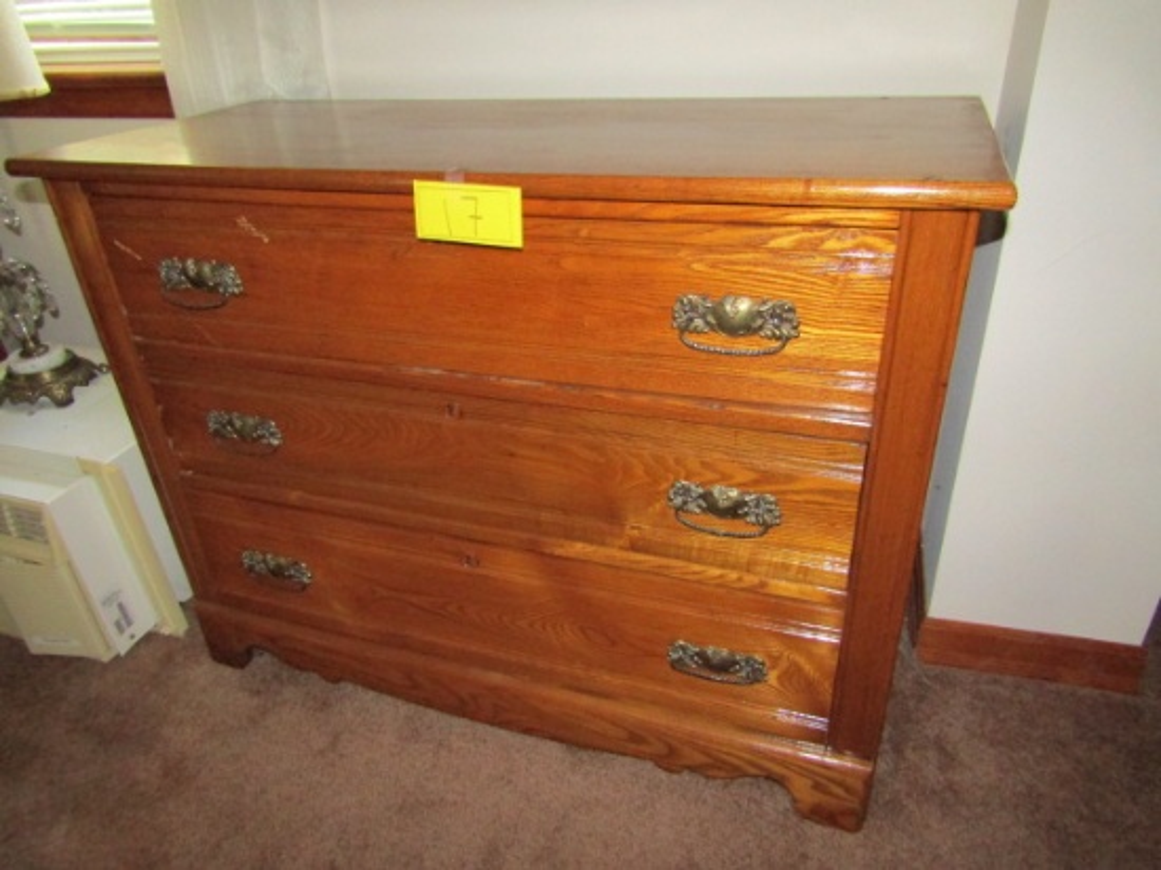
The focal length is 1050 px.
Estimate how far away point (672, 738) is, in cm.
141.4
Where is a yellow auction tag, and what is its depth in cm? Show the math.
Pixel: (469, 214)
Opposite edges: (416, 205), (522, 220)
Span in pixels = √((522 − 416)² + (220 − 205)²) = 107 px
Actual span ≈ 11.5 cm
Depth = focal length × actual span ÷ span in pixels = 1050 × 11.5 ÷ 107 = 112.9 cm
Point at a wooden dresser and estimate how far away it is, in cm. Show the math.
Pixel: (549, 404)
Opposite edges: (93, 311), (921, 471)
Span in pixels = √((921 − 93)² + (471 − 311)²) = 843 px
Actual span ≈ 102.4 cm
Depth = focal length × actual span ÷ span in pixels = 1050 × 102.4 ÷ 843 = 127.5 cm
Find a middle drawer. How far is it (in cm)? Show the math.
Pixel: (528, 469)
Opposite edges: (161, 406), (851, 520)
Span in pixels = √((851 − 161)² + (520 − 406)²) = 699 px
Actual span ≈ 86.7 cm
Depth = focal length × actual span ÷ span in pixels = 1050 × 86.7 ÷ 699 = 130.2 cm
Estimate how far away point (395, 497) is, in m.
1.404
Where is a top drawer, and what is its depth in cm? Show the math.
Pixel: (518, 294)
Opposite edges: (112, 262), (879, 319)
Span in pixels = √((879 − 112)² + (319 − 262)²) = 769 px
Actual span ≈ 86.8 cm
Depth = focal length × actual span ÷ span in pixels = 1050 × 86.8 ÷ 769 = 118.5 cm
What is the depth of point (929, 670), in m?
1.666
